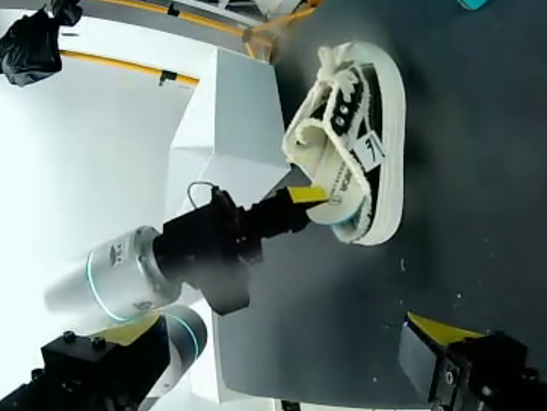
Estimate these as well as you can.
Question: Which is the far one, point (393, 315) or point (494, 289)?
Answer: point (393, 315)

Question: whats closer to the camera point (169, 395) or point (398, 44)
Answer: point (398, 44)

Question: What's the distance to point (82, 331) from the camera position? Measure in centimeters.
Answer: about 33.1cm

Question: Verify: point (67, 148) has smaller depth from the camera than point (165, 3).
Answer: yes

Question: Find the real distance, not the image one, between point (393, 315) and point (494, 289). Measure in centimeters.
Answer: about 12.2cm

